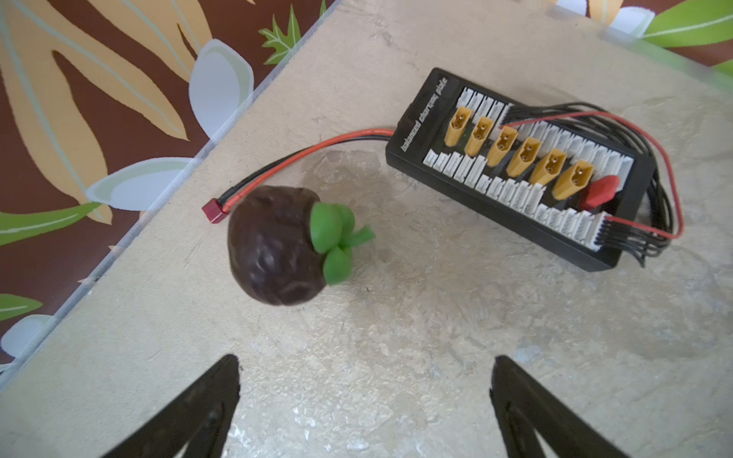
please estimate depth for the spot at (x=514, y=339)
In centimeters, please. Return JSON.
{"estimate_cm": 14.4}
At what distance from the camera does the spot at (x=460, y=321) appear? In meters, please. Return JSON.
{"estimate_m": 0.150}
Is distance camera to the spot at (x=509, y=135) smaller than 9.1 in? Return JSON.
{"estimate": true}
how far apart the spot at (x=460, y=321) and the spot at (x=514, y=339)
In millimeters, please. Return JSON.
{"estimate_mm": 30}
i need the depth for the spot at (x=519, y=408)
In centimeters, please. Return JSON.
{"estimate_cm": 7.8}
